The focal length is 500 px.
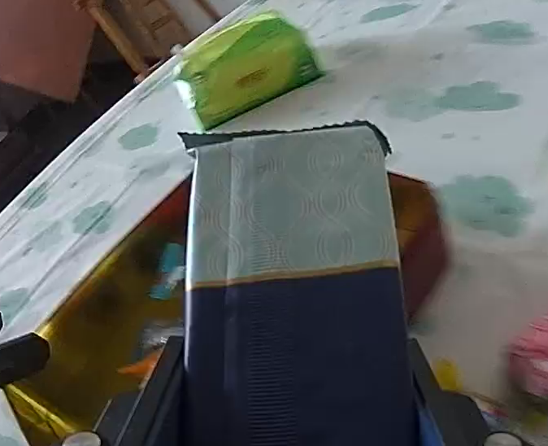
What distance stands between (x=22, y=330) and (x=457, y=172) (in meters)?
0.36

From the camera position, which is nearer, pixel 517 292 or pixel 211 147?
pixel 211 147

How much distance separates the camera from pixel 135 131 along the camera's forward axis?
1.848 ft

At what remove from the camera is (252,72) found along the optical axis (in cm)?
46.2

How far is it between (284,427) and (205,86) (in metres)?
0.42

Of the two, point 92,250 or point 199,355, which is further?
point 92,250

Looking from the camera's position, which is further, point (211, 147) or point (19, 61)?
point (19, 61)

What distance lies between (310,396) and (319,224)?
0.137 feet

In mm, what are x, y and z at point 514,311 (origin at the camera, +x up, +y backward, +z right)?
(-46, -232, 123)

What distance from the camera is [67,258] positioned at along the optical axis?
432mm

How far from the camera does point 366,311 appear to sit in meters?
0.10

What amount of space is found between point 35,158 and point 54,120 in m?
0.34

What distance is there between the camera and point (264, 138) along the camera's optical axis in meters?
0.14

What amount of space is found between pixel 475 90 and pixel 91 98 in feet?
7.77

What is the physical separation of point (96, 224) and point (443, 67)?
351mm

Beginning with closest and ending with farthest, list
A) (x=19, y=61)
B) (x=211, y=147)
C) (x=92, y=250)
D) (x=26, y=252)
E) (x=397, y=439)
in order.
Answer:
(x=397, y=439) < (x=211, y=147) < (x=92, y=250) < (x=26, y=252) < (x=19, y=61)

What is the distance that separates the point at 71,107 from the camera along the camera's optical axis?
239.5 cm

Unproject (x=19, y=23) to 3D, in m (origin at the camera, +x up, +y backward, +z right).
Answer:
(0.878, -1.886, -1.133)

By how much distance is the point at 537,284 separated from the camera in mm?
237

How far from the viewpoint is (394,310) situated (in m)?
0.10

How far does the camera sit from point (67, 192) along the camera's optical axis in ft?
1.73

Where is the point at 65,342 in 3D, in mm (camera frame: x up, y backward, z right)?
(-79, -304, -138)

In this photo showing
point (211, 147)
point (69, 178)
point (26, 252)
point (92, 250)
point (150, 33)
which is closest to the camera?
point (211, 147)
